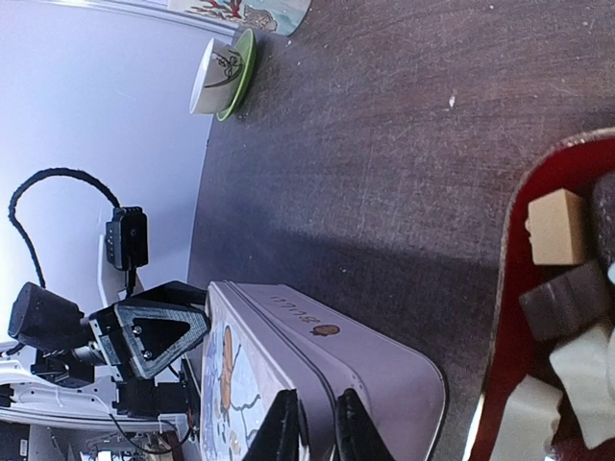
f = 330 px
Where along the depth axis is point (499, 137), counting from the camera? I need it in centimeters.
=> 11.3 centimeters
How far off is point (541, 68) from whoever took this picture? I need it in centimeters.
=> 9.5 centimeters
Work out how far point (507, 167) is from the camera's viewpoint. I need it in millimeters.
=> 109 millimeters
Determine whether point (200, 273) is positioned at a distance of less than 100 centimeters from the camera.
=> Yes
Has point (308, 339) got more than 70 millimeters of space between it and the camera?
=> Yes
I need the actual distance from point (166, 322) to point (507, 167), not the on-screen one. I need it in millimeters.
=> 247 millimeters
